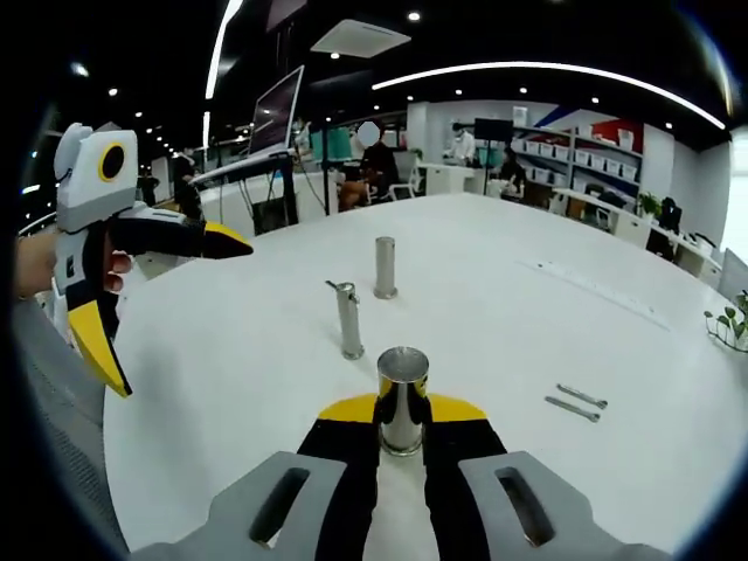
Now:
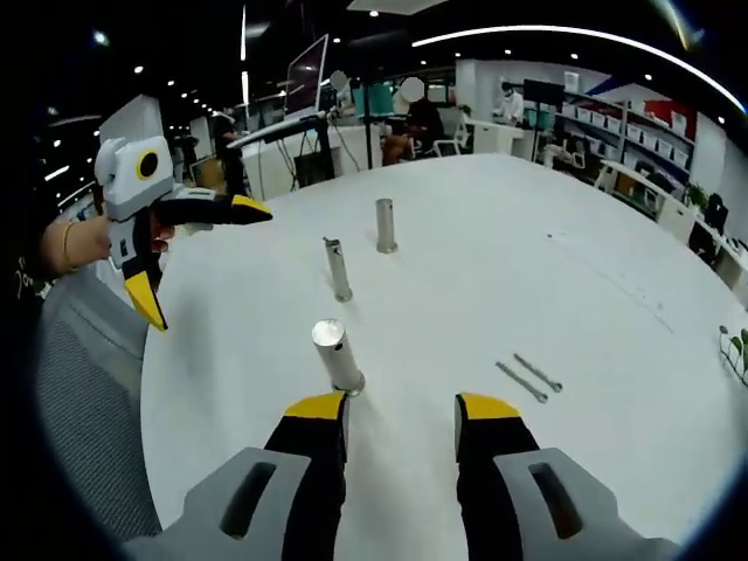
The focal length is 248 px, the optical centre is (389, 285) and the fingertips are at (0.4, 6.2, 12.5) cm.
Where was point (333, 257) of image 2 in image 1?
[346, 305]
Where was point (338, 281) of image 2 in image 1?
[348, 334]
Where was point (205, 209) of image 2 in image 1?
[171, 235]
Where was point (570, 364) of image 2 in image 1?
[606, 380]
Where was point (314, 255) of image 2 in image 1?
[303, 304]
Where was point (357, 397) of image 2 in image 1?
[408, 458]
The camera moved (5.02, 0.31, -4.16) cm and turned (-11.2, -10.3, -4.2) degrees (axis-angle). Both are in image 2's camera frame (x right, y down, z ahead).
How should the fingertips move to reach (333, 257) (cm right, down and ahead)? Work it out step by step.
Same point in image 1: (346, 305)
Lens distortion: small
Corrected for the turn = (346, 305) rotated by (11.2, 10.3, 4.2) degrees = (391, 255)
Disparity in x = 391 - 333 = 58 px
Pixels from centre = 391 - 389 = 2 px
Depth = (focal length * move right - pixels from centre * move ahead) / disparity = (248 * 5.02 - 2 * (-4.16)) / 58 = (1244.96 - (-8.32)) / 58 = 1253.28 / 58 = 21.6 cm
Right of the camera = (x - centre x) * depth / focal length = (333 - 389) * 21.6 / 248 = -4.9 cm
Down from the camera = (y - centre y) * depth / focal length = (257 - 285) * 21.6 / 248 = -2.4 cm
Offset = (right, down, depth) - fingertips = (-4.9, -2.4, 21.6) - (0.4, 6.2, 12.5) = (-5.3, -8.6, 9.1) cm
Would closing now pinch that exact spot? no
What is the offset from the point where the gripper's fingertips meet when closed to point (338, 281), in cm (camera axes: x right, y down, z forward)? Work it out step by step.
Same point in image 1: (348, 334)
Lens distortion: small
Corrected for the turn = (348, 334) rotated by (11.2, 10.3, 4.2) degrees = (392, 283)
Disparity in x = 392 - 338 = 54 px
Pixels from centre = 392 - 389 = 3 px
Depth = (focal length * move right - pixels from centre * move ahead) / disparity = (248 * 5.02 - 3 * (-4.16)) / 54 = (1244.96 - (-12.48)) / 54 = 1257.44 / 54 = 23.3 cm
Right of the camera ≈ -4.9 cm
Down from the camera ≈ -0.4 cm
Offset = (right, down, depth) - fingertips = (-4.9, -0.4, 23.3) - (0.4, 6.2, 12.5) = (-5.3, -6.6, 10.8) cm
Would closing now pinch that exact spot? no
